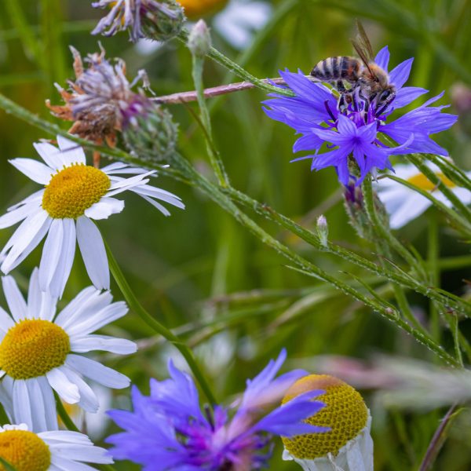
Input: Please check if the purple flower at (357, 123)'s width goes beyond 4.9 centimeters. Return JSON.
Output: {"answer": false}
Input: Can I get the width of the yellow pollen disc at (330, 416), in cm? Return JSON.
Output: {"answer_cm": 1.5}
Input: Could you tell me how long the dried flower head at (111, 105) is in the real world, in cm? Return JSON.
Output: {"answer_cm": 2.1}
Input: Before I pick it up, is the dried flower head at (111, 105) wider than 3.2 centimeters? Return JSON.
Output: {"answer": false}
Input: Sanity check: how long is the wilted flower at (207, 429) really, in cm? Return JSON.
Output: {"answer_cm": 3.4}
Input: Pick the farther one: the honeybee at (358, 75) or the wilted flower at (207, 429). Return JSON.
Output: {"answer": "honeybee"}
